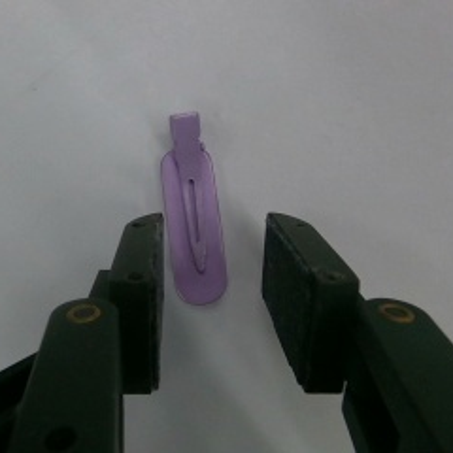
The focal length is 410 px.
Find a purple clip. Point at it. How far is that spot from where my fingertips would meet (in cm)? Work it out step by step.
Where the fingertips would meet: at (214, 250), depth ≈ 11.2 cm
Purple clip: at (187, 167), depth ≈ 11.6 cm
Ahead = object depth - fingertip depth = 11.6 - 11.2 = 0.4 cm
Right of the fingertips ≈ -0.7 cm
Down from the fingertips ≈ -2.3 cm
Straight-line distance = sqrt(ahead^2 + right^2 + down^2) = sqrt(0.4^2 + (-0.7)^2 + (-2.3)^2) = 2.4 cm
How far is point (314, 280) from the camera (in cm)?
7.2
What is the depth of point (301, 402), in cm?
11.9
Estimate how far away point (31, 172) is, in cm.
12.2
